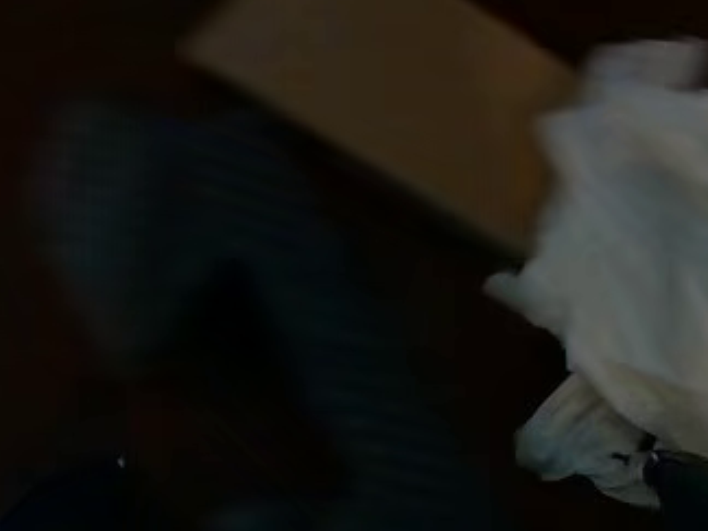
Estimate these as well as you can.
Is point (678, 510) more distant from the camera than 5 inches? (Y/N)

N

What distance separates point (676, 234) from the camera? Round it. Reply in plain English.

In camera coordinates, point (676, 234) has a depth of 5 inches.

What depth does the camera see point (569, 199) at? Round it. Reply in plain English.

Point (569, 199) appears at a camera distance of 6 inches.

Could you estimate how far point (298, 372) is from the camera? Round it. Reply in plain English.

Relative to the camera, point (298, 372) sits at a depth of 5 inches.

Verify: point (582, 175) has smaller depth from the camera than point (191, 422). (Y/N)

N

